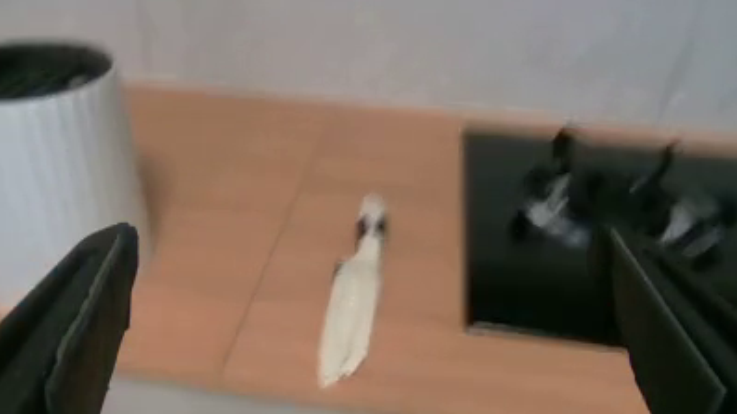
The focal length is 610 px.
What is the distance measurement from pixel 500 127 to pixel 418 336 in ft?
1.450

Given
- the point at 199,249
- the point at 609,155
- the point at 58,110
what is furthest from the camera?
the point at 609,155

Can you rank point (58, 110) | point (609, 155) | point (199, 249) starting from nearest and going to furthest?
1. point (58, 110)
2. point (199, 249)
3. point (609, 155)

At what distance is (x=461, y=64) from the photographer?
3.048ft

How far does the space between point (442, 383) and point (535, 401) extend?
0.245 ft

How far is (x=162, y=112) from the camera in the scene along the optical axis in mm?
853

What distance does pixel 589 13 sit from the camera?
2.863 ft

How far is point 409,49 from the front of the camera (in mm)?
924

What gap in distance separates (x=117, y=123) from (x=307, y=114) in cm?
35.7

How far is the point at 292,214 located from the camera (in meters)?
0.659

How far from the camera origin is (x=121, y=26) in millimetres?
953

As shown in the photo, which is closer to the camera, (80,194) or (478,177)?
(80,194)

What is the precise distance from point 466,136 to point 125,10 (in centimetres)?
56.5

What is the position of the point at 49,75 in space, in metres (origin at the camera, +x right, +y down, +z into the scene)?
(-0.264, -0.109, 0.488)

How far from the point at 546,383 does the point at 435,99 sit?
555mm

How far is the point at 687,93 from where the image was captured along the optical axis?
921mm

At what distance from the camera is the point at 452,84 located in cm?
94.6

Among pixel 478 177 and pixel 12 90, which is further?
pixel 478 177

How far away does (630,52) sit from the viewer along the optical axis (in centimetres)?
89.7

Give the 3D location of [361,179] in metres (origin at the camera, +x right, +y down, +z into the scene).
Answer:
(-0.011, -0.032, 0.713)

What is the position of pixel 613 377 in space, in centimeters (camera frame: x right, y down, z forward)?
(20.4, 14.4, 51.3)

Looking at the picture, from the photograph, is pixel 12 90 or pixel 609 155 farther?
pixel 609 155

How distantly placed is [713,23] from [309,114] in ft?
1.832
